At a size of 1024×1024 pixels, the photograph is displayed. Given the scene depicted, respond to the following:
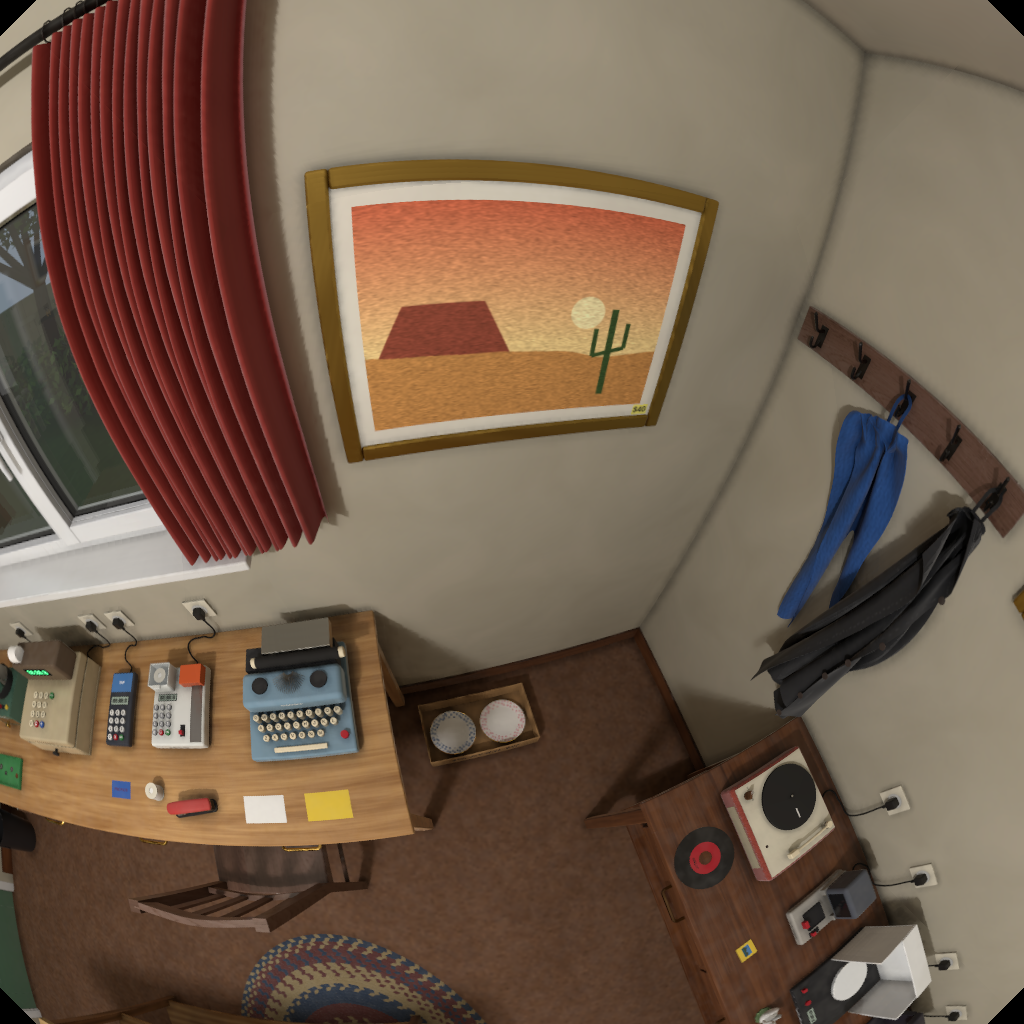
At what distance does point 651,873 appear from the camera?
3.512ft

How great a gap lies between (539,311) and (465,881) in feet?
6.13

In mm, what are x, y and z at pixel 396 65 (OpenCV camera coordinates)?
(-157, -607, 323)

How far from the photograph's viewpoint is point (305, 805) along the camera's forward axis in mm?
777

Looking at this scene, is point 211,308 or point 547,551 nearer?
point 211,308

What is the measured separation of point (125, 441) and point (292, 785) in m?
0.87

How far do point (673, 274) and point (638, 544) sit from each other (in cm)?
90.5

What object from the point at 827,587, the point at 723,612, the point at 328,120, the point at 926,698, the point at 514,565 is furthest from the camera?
the point at 723,612

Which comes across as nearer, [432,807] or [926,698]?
[926,698]

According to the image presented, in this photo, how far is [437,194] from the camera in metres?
0.48

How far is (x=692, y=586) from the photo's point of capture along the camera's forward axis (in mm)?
1519

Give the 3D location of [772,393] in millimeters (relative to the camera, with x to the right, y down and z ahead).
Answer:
(732, -333, 997)

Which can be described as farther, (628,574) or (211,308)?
(628,574)

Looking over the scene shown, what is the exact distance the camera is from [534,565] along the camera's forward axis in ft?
4.18

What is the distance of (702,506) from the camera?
4.360ft

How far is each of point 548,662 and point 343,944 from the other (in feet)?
5.28

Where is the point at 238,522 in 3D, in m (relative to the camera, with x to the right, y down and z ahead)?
(-0.538, 0.021, 0.709)

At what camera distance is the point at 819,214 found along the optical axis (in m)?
0.62

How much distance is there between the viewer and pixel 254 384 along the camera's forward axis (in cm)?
53.2

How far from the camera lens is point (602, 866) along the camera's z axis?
124.8 cm

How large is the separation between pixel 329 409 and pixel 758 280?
3.112ft

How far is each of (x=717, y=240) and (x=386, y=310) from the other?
649 millimetres

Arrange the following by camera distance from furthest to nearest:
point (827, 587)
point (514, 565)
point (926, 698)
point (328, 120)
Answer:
1. point (514, 565)
2. point (827, 587)
3. point (926, 698)
4. point (328, 120)
